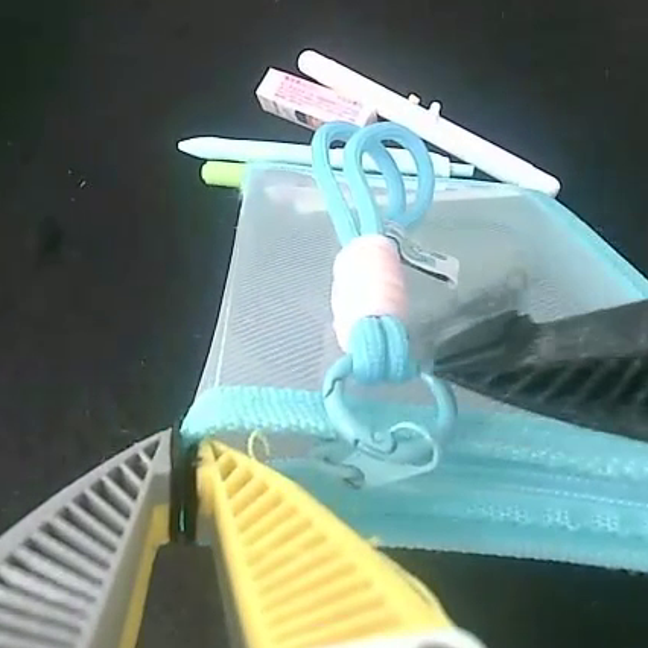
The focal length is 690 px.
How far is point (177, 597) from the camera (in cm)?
31.1
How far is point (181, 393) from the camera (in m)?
0.335
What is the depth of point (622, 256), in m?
0.295
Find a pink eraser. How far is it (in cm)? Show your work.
Position in the image: (298, 99)
Opposite edges: (307, 127), (322, 87)
Size in the image = sqrt((322 - 307)**2 + (127 - 87)**2) = 43 px
True size ~ 2.1 cm
Distance from the camera = focal length * true size / size in the image = 690 * 2.1 / 43 = 33.7 cm
